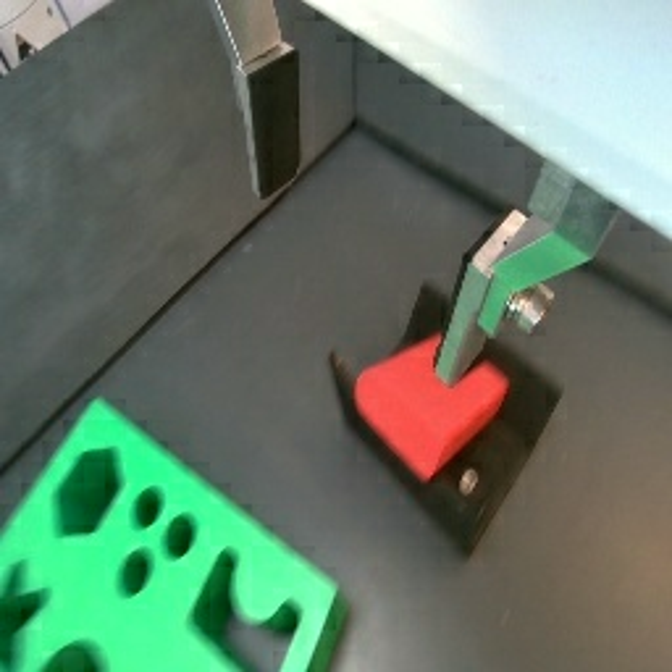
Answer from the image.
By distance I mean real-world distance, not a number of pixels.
The estimated distance from the spot at (439,279) to the spot at (484,584) is twenty centimetres.
The spot at (240,641) sits twenty-eight centimetres from the camera.
In this image, the depth of the spot at (408,198) is roughly forty-four centimetres.
